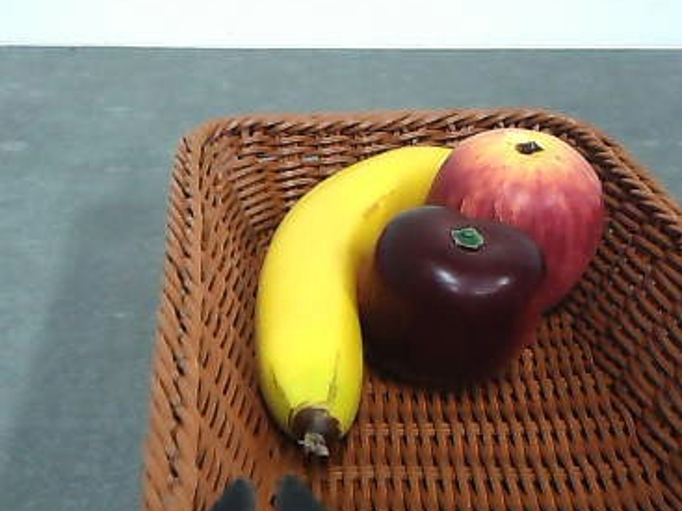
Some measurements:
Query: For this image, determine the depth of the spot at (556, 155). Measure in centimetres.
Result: 34.0 cm
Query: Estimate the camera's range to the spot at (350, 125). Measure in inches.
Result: 15.7 in
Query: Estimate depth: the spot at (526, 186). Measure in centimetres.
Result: 32.3 cm
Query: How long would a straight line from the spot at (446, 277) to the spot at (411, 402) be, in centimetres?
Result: 5.3 cm
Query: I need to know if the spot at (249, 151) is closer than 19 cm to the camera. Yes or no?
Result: no
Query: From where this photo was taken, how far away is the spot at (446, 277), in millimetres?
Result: 278 mm
